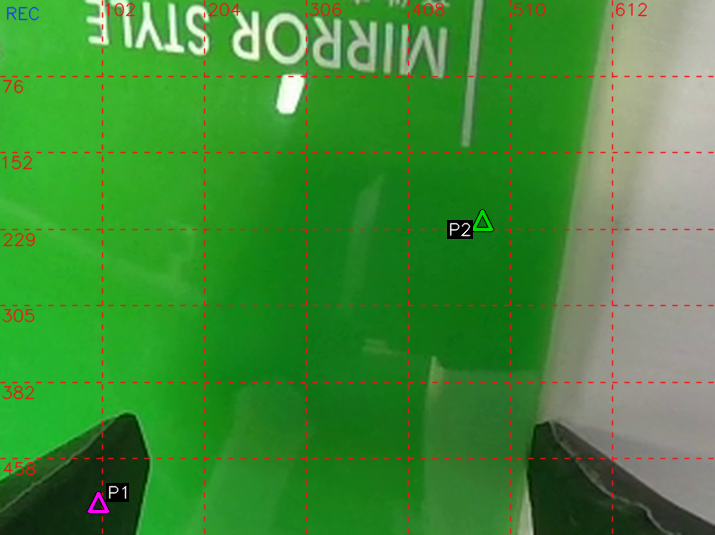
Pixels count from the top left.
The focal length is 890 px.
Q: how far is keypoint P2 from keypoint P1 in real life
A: around 69 mm
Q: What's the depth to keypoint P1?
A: around 124 mm
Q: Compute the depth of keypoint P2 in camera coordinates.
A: around 134 mm
